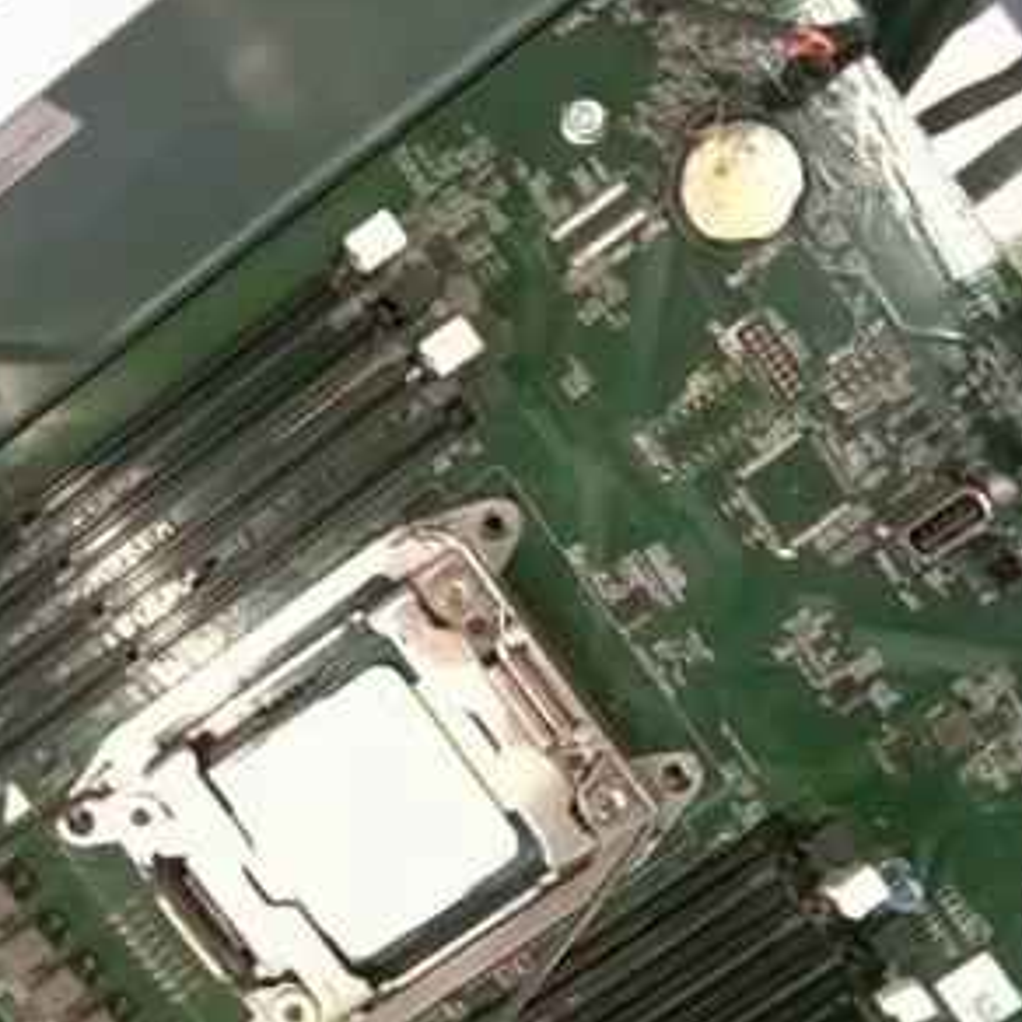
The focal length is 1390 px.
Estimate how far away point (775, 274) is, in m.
0.238
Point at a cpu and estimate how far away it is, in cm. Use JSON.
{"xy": [355, 817], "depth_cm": 24.9}
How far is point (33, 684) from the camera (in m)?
0.256
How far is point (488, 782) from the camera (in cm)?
24.8
